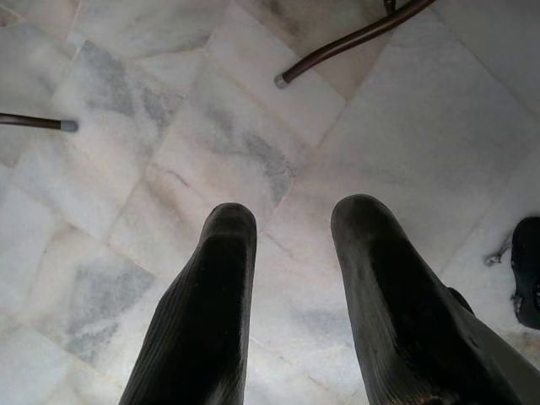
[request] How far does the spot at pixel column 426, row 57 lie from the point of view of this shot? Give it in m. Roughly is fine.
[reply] 0.65 m from the camera.
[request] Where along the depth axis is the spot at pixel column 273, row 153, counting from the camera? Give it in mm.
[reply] Roughly 679 mm.
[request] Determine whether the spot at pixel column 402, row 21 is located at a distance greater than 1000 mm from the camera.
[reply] no
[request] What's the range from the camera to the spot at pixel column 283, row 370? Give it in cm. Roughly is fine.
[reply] The depth is 67 cm.
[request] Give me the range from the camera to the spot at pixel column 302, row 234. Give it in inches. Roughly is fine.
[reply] About 26 in.
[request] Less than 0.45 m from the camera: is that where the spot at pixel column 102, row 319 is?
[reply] no
